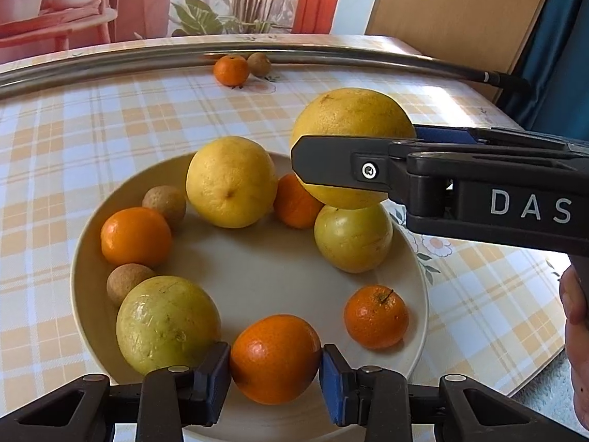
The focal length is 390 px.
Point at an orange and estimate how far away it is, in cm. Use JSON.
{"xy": [275, 357], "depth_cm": 12.9}
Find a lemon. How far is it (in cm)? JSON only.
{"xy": [232, 177], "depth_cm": 20.6}
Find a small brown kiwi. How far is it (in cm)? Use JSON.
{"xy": [129, 275], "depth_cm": 18.3}
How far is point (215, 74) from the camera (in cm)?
37.1
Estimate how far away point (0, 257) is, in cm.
20.5
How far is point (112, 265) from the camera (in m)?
0.199
